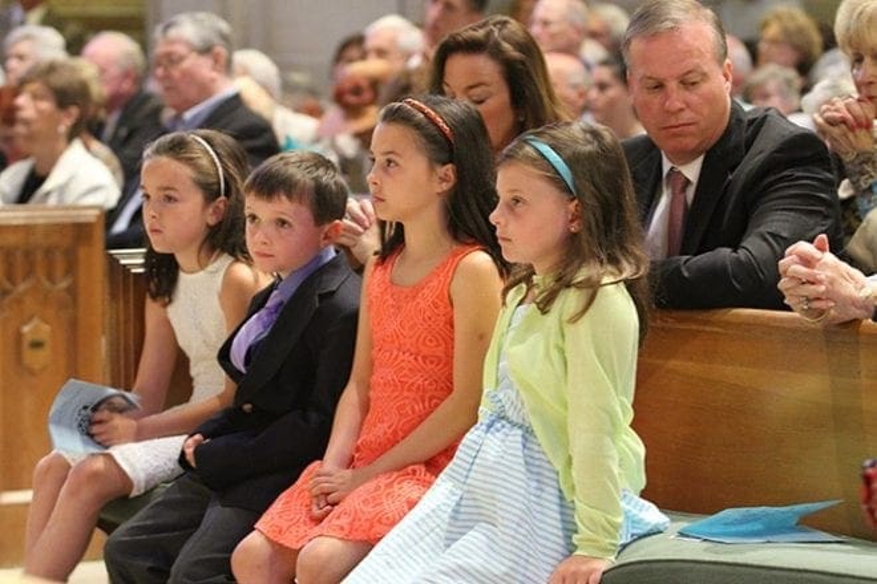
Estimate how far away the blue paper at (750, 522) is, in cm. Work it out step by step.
Edge pixels: (678, 532), (842, 540)
Actual size ≈ 34.5 cm
Size in pixels = sqrt((842 - 678)^2 + (540 - 532)^2) = 164 px
Focal length ≈ 3400 px
Depth = focal length * actual size / size in pixels = 3400 * 34.5 / 164 = 715.2 cm
